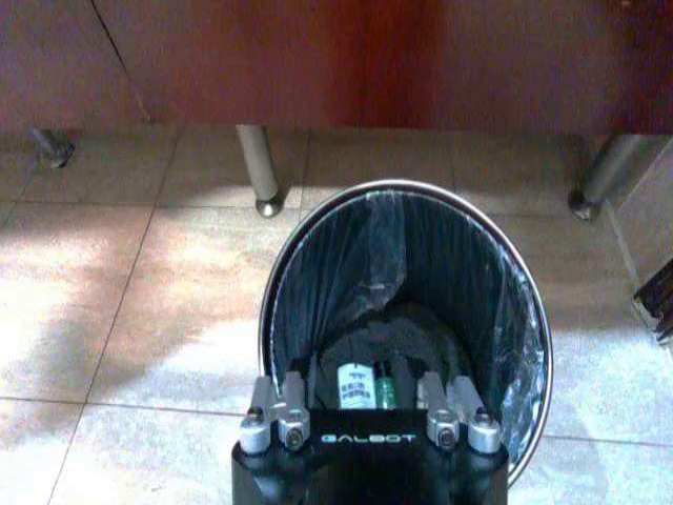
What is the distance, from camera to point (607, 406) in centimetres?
48.7

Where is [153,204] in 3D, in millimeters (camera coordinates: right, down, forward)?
(-368, -80, 679)

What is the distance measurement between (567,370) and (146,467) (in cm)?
63.0

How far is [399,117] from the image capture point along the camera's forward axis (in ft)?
1.521

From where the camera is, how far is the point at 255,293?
591mm

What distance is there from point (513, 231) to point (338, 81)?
1.310 ft

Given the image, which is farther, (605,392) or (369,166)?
(369,166)

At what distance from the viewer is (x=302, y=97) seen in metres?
0.455

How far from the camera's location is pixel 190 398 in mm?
516

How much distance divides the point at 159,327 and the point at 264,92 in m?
0.341

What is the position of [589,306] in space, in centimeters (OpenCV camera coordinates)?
(41.1, 6.0, 55.5)

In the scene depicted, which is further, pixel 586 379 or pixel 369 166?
pixel 369 166

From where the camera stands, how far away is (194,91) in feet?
1.507

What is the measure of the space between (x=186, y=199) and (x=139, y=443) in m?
0.347

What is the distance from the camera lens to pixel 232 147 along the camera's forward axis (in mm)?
735

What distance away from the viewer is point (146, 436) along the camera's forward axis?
1.610 feet

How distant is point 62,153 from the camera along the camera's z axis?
0.731 metres

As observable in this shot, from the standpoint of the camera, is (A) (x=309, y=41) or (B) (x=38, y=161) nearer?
(A) (x=309, y=41)

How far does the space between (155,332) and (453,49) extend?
54.2 centimetres

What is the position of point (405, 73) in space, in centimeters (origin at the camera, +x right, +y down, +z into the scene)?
(8.3, -17.1, 42.1)

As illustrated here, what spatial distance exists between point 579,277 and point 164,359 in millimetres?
697
